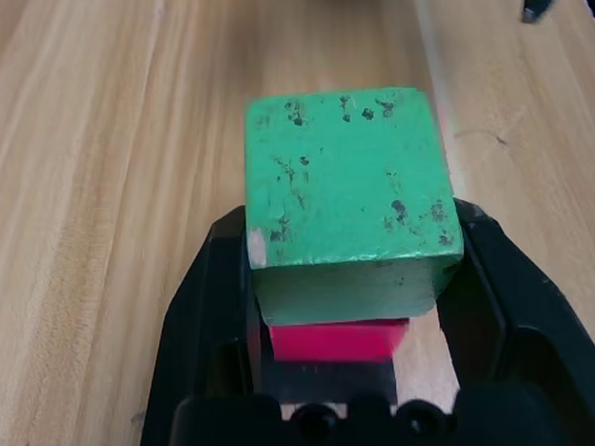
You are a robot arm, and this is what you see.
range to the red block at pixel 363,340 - 15.3 centimetres
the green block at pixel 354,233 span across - 4.0 centimetres
